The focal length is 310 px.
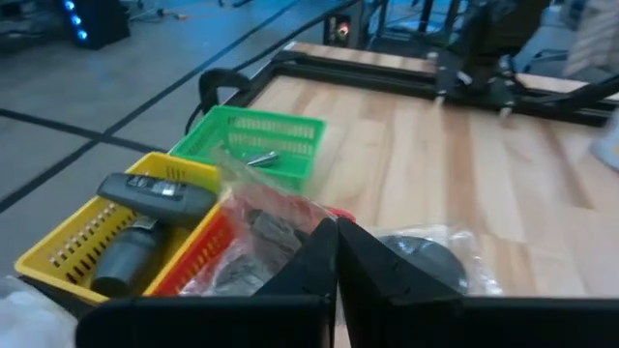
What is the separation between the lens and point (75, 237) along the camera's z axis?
0.883 ft

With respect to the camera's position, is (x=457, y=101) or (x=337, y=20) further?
(x=337, y=20)

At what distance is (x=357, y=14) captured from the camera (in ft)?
5.945

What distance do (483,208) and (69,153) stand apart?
2232 mm

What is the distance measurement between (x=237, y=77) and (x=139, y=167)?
0.861 feet

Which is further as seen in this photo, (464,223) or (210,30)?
(210,30)

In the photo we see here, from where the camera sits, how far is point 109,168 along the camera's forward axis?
1.749 meters

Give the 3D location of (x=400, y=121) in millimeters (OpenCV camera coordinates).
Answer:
(144, -90, 506)

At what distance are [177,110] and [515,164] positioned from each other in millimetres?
2231

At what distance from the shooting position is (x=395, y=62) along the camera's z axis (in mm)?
681

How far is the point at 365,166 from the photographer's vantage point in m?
0.418

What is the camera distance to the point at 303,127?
1.322 feet

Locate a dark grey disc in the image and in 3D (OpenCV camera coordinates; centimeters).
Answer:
(425, 260), at (10.8, 8.0, 29.7)

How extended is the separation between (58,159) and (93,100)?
2.365ft

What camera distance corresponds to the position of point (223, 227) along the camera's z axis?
0.280 metres

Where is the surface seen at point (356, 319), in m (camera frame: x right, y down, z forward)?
(0.011, 0.036, 0.079)

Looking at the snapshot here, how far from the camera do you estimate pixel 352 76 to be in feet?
1.946

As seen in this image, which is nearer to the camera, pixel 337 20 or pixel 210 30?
pixel 337 20
